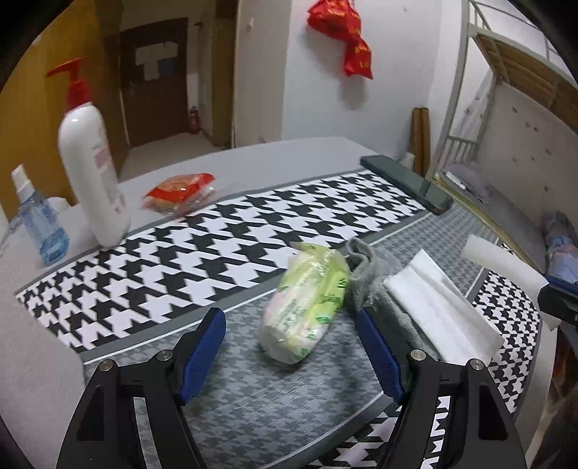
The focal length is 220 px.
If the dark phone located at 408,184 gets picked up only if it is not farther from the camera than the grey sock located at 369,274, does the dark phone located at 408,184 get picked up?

No.

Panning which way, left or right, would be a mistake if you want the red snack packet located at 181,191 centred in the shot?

Right.

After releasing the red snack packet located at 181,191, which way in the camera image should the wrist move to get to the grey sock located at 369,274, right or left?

Right.

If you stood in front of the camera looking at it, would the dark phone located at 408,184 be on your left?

Yes.

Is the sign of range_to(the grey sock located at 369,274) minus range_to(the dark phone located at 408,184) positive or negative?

Negative.

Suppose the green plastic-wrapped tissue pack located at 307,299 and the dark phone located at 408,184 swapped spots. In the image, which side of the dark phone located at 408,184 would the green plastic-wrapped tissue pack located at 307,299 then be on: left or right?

Right.

